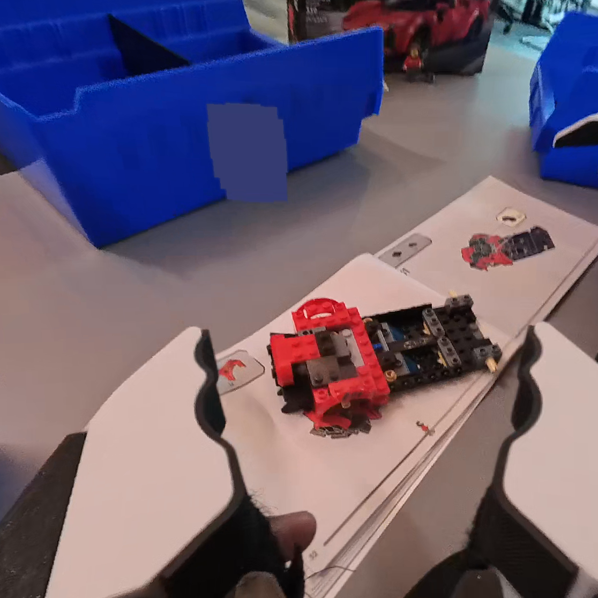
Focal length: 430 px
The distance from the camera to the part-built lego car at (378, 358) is 23.3 centimetres.
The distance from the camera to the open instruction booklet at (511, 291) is 29.4 centimetres.
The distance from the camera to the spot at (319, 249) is 33.7 centimetres.
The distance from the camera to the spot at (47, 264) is 32.7 centimetres.
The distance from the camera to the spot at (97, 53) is 45.9 centimetres.
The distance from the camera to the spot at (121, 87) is 28.4 centimetres.
